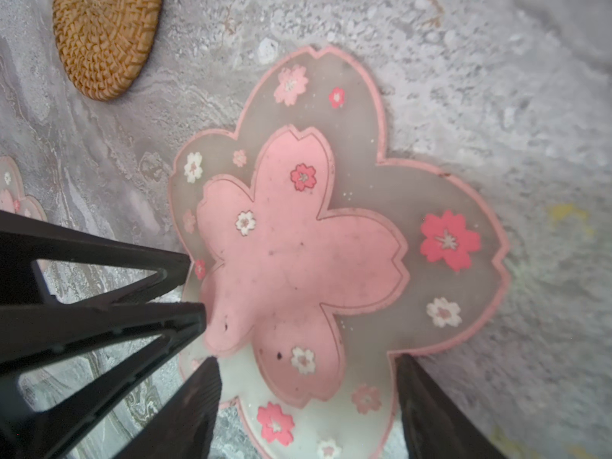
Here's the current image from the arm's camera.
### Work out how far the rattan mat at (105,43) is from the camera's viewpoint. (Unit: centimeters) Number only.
15.3

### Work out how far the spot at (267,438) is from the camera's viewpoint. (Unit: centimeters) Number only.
12.9

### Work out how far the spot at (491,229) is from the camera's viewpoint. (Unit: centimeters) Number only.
8.1

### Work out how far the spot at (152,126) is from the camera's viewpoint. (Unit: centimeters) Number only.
14.8

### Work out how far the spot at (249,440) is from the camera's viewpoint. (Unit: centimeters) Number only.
13.7

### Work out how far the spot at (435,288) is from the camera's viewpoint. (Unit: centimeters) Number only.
8.8

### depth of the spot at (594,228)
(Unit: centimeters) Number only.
7.1

